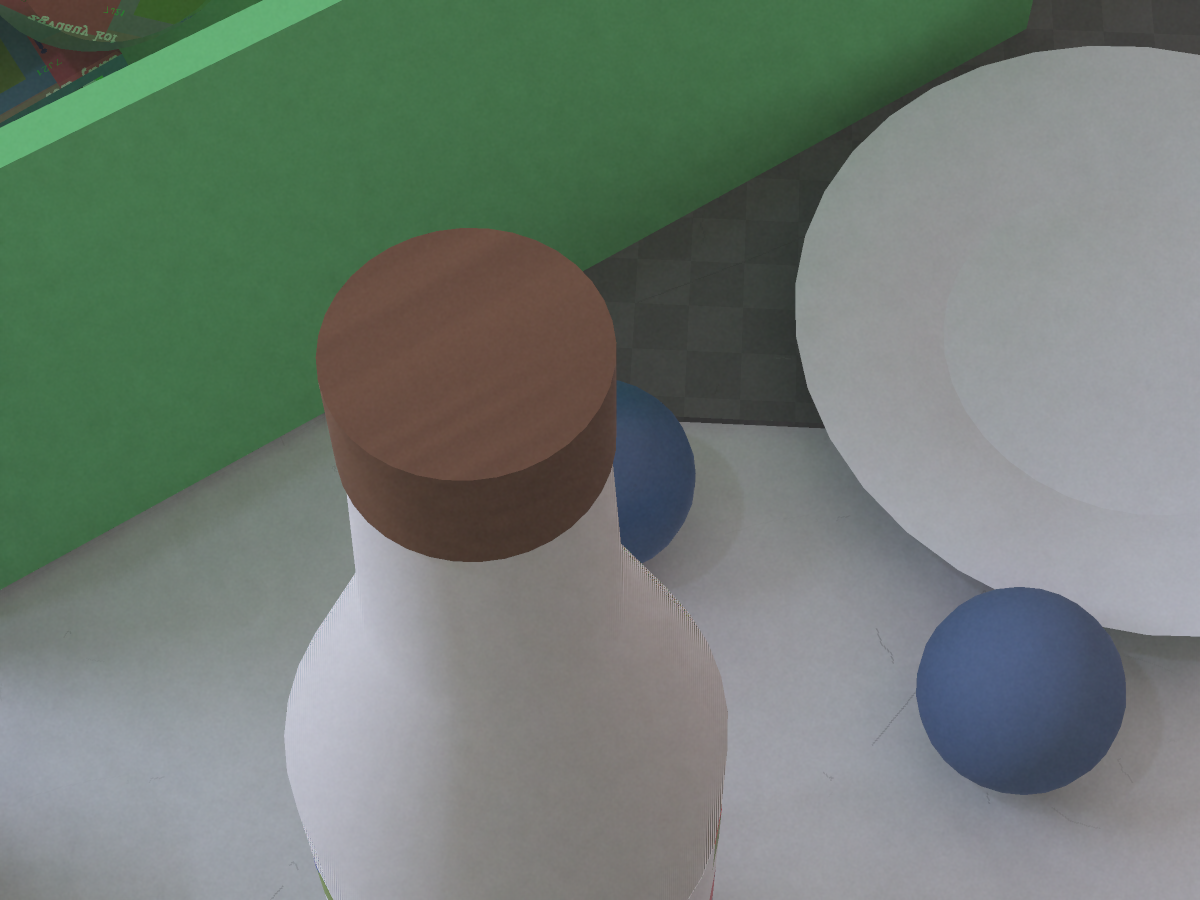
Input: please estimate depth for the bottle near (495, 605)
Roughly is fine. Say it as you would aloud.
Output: Twenty-four centimetres
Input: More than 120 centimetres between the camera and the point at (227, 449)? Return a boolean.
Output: False
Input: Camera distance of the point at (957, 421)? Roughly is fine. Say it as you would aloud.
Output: Forty-eight centimetres
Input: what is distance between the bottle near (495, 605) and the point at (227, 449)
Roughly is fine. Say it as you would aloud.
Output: Twenty-five centimetres
